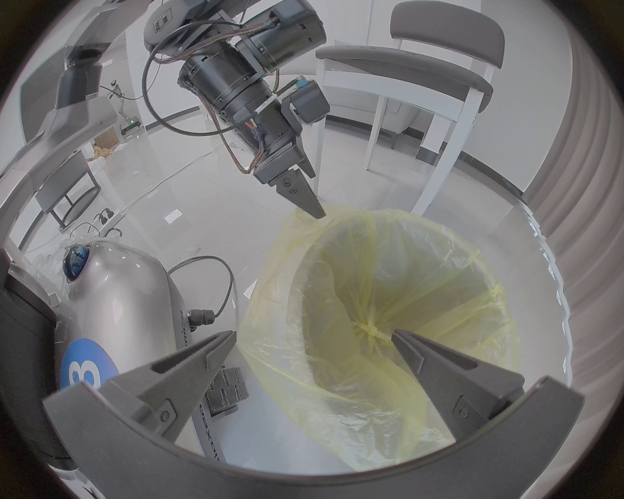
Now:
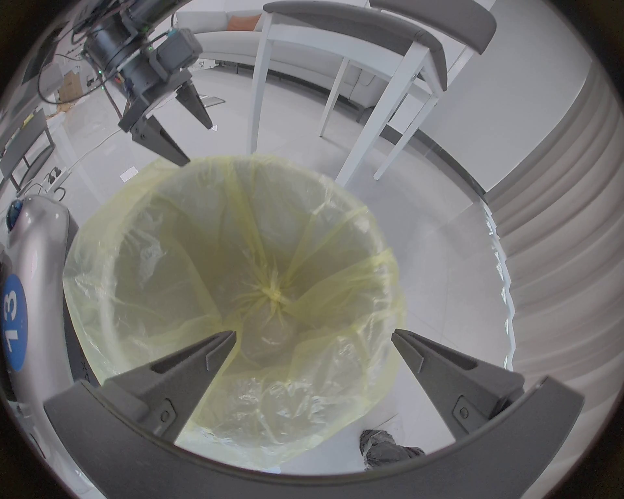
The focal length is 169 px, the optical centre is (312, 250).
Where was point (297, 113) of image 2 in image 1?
[337, 149]
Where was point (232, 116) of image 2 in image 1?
hidden
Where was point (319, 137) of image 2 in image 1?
[366, 170]
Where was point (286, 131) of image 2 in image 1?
[335, 168]
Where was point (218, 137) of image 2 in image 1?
hidden
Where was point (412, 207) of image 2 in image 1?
[465, 225]
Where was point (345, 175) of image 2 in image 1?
[420, 211]
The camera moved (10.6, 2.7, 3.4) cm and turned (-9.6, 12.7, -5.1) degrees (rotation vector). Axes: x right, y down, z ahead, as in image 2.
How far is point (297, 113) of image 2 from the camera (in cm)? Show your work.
Match in image 1: (337, 149)
Lens distortion: too large to triangulate
Depth ≈ 80.2 cm
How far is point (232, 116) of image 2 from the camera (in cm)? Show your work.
Match in image 1: hidden, so can't triangulate
Depth ≈ 61.9 cm
